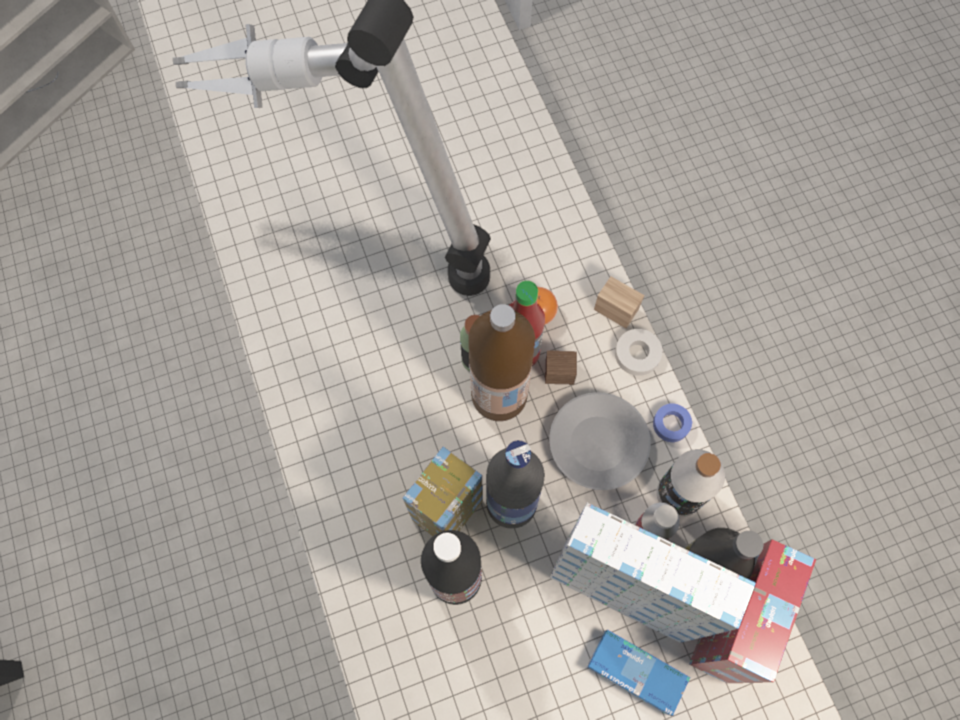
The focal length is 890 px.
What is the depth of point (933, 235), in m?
2.187
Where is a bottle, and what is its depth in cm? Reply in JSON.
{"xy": [514, 485], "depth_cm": 110.8}
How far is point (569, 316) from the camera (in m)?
1.428
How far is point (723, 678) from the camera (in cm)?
120.4
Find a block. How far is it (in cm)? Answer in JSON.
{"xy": [618, 302], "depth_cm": 137.5}
